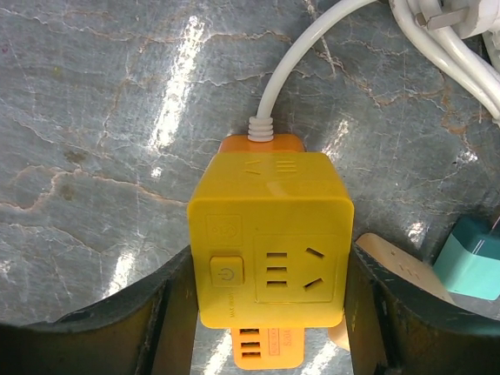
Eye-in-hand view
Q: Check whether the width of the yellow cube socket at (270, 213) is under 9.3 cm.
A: Yes.
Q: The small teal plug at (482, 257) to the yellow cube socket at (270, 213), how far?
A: ~15.5 cm.
